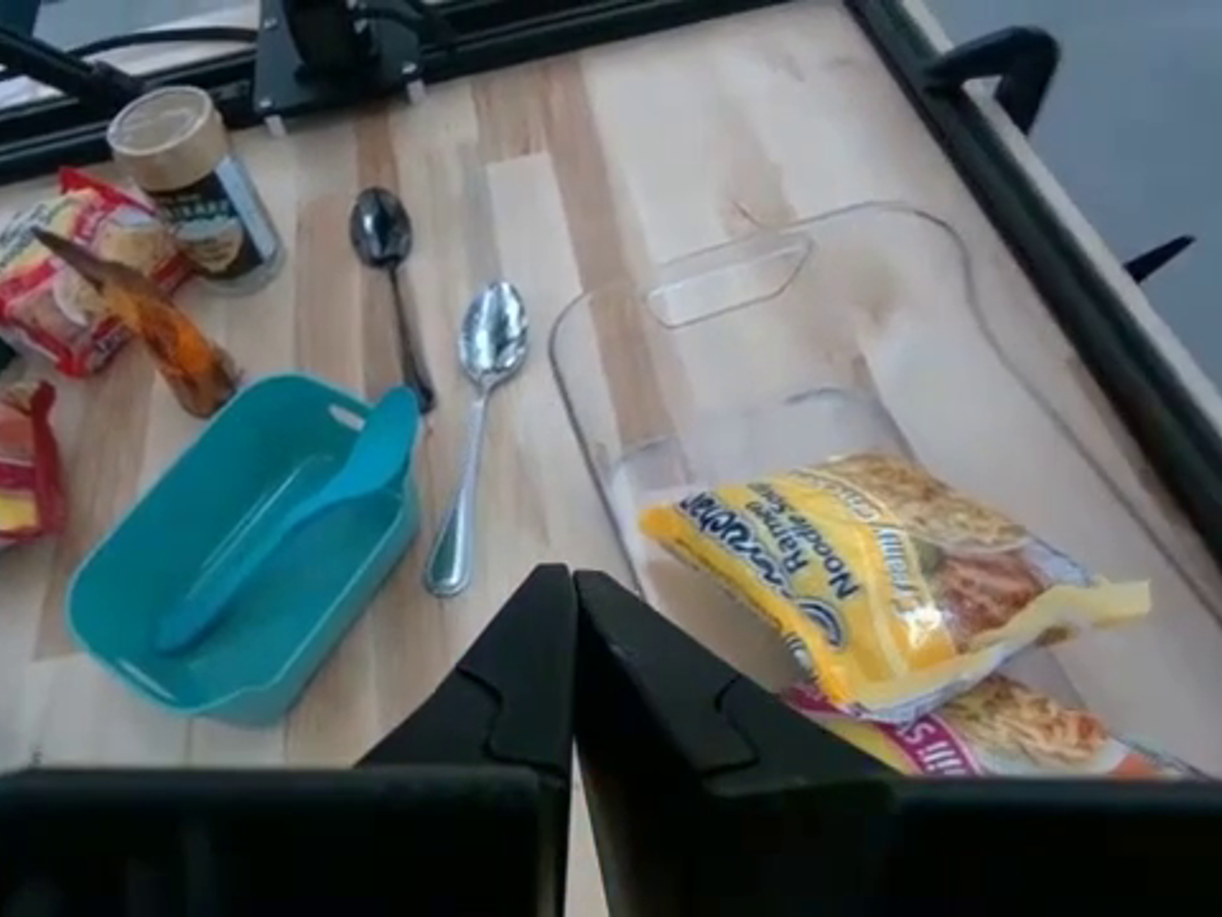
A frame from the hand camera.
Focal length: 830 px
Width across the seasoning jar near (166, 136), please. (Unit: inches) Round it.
2
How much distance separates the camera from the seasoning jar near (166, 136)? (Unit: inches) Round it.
18
